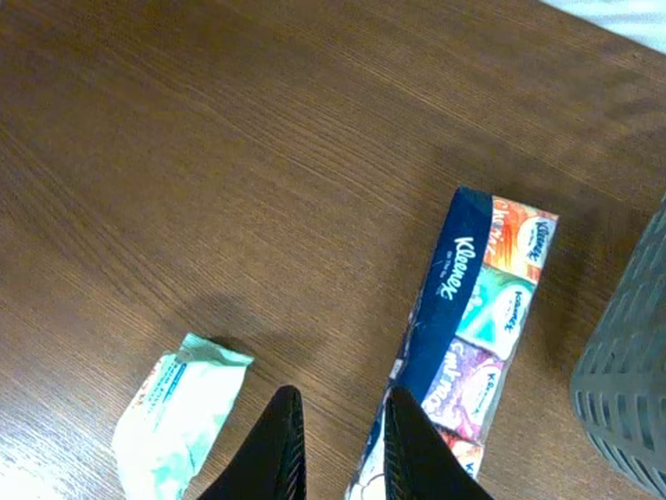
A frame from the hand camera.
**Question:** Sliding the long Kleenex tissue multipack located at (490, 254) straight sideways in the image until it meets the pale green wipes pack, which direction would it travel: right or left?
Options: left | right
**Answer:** left

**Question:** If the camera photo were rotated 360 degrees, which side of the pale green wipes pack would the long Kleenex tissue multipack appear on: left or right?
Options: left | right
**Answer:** right

